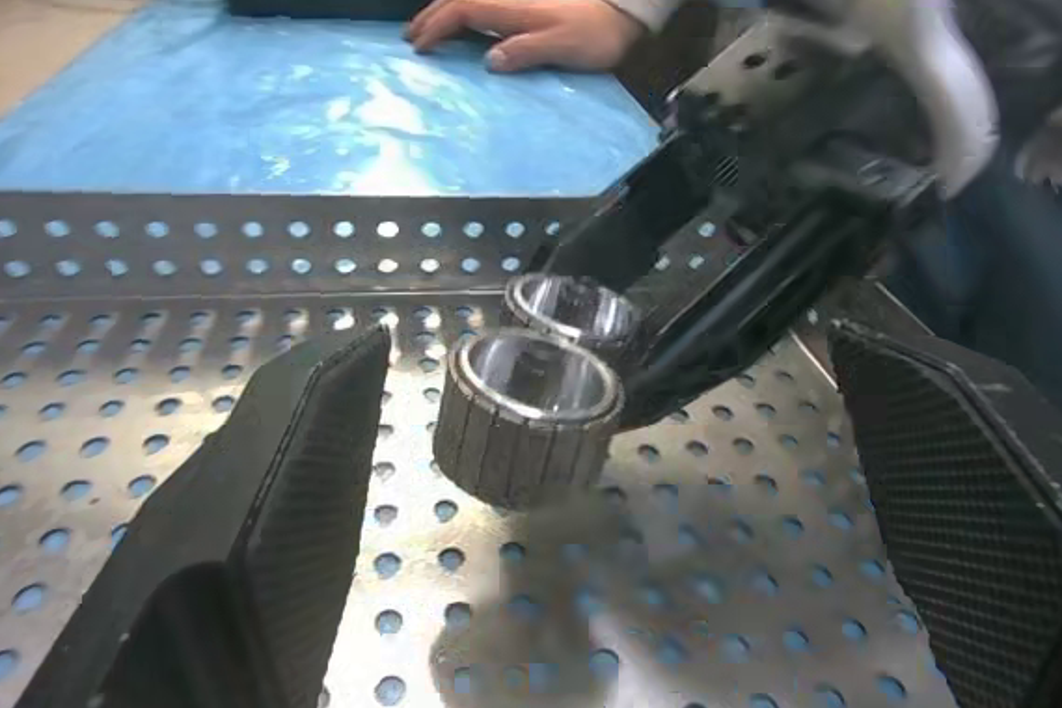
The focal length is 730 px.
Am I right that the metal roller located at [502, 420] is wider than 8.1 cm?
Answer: nope
